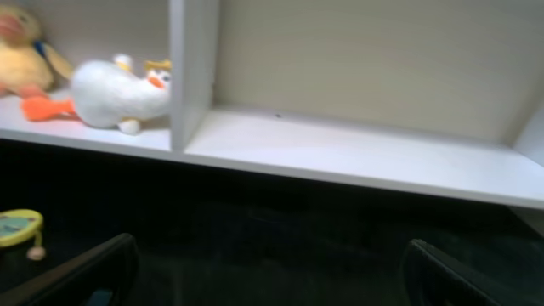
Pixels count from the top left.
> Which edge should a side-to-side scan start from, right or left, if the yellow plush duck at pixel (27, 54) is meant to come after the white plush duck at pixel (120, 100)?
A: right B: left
A
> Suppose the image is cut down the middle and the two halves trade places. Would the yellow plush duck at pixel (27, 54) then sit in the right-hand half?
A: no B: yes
B
